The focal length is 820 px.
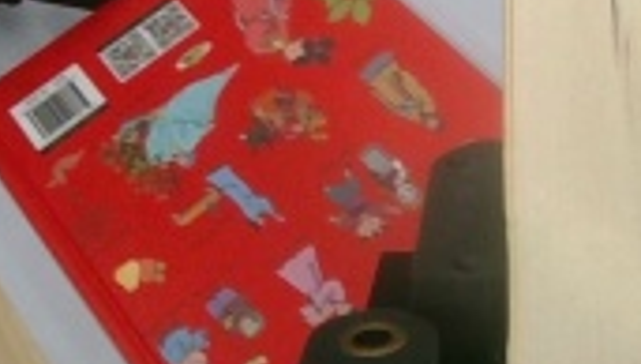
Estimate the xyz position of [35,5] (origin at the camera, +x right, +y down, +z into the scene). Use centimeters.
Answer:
(-13.2, -8.5, 42.1)

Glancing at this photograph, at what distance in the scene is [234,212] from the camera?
0.336m

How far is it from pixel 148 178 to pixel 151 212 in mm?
15

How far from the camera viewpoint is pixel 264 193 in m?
0.336

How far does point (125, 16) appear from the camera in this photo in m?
0.391

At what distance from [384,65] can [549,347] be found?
0.908 feet

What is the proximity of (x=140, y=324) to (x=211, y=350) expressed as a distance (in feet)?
0.103

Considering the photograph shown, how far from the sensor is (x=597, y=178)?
0.082 m

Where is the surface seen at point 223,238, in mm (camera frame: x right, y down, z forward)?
(-36, 22, 333)

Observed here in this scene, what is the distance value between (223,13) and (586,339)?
12.69 inches

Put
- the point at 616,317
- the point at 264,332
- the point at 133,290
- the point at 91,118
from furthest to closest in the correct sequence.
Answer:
the point at 91,118 > the point at 133,290 > the point at 264,332 > the point at 616,317

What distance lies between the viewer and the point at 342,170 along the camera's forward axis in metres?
0.331

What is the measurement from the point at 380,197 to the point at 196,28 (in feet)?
0.396

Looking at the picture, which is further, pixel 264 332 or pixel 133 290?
pixel 133 290

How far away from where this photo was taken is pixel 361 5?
1.181 ft

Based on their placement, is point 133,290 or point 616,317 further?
point 133,290

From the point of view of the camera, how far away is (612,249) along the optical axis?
0.079 m

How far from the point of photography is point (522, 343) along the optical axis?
77 mm

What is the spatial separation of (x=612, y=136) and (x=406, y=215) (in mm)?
233

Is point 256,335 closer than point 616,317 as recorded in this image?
No

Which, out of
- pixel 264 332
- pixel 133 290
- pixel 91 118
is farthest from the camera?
pixel 91 118

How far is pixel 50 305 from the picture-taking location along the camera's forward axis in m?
0.350

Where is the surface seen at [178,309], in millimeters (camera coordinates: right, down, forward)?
(-51, 48, 326)
